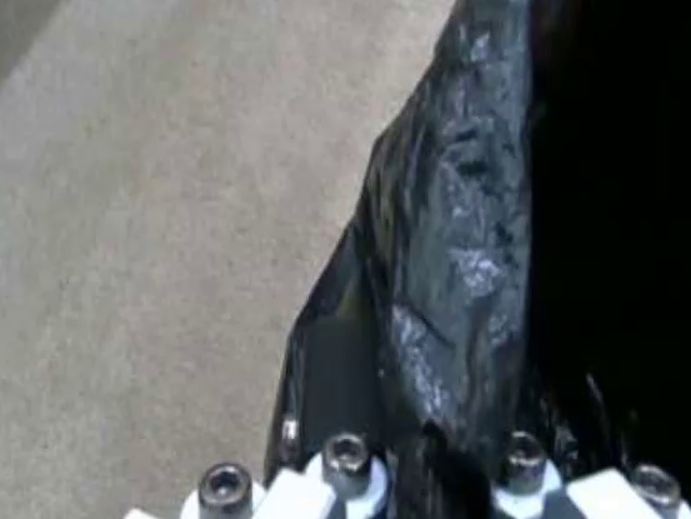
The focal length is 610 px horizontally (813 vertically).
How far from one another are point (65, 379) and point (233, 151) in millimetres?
196

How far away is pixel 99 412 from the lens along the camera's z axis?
1.357 feet

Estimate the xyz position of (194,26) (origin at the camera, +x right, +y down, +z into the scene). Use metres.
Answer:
(-0.145, -0.167, 0.593)

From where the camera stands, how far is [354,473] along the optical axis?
0.316 ft

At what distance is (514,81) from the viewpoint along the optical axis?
116 millimetres

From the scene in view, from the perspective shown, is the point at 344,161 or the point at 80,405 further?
the point at 344,161

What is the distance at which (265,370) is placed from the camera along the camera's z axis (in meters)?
0.439

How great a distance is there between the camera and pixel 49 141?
0.517m

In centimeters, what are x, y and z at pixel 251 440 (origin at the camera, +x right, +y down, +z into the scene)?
(-6.4, 9.4, 41.4)

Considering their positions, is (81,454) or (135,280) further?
(135,280)

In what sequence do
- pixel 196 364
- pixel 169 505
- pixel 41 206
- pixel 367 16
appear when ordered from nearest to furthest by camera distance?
pixel 169 505, pixel 196 364, pixel 41 206, pixel 367 16

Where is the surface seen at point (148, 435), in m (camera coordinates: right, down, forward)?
(-0.135, 0.090, 0.409)

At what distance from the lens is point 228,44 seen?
0.585 m

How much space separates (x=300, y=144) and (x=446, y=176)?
43.4 centimetres

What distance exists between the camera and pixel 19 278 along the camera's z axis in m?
0.456

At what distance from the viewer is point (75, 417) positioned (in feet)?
1.347

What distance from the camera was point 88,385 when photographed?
421 mm

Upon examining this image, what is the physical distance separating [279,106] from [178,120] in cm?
8.9

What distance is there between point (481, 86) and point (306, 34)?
505 millimetres

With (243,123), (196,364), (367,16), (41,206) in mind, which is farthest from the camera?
(367,16)

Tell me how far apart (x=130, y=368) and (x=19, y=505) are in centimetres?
9.6

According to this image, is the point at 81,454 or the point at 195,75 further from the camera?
the point at 195,75

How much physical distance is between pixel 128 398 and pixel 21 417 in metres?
0.071
